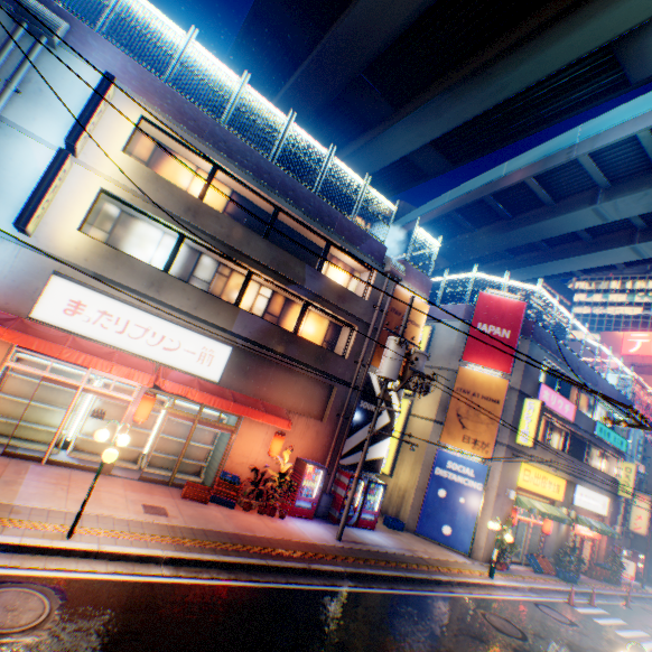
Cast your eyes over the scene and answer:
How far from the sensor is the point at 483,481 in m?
18.3

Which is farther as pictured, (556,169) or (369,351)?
(556,169)

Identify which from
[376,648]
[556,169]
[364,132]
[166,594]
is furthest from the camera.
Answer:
[364,132]

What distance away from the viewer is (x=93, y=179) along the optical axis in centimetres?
1120

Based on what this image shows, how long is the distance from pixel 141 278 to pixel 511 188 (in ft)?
90.6

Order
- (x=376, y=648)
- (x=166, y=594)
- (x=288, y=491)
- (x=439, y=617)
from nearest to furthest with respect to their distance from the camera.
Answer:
(x=166, y=594), (x=376, y=648), (x=439, y=617), (x=288, y=491)

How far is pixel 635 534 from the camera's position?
3359cm

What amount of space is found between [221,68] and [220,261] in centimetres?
720

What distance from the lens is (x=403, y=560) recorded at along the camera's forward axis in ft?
44.6

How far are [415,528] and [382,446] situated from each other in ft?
16.2

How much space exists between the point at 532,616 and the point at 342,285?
49.5 ft

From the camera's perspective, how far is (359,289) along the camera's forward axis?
18.1 metres

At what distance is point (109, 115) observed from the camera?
1144cm

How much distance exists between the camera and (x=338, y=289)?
1632cm

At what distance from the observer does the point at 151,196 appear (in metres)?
12.1

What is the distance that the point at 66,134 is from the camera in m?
10.8

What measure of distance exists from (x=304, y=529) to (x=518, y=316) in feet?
52.1

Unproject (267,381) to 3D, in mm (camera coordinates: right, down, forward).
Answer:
(-2417, 2276, 14672)

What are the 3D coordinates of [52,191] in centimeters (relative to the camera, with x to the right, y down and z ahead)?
(-773, -381, 1003)

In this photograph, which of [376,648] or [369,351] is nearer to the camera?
[376,648]

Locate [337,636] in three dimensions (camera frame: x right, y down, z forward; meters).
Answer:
(0.25, 6.73, 7.76)

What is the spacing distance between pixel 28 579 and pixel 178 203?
10.8 m

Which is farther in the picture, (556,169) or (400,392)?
(556,169)
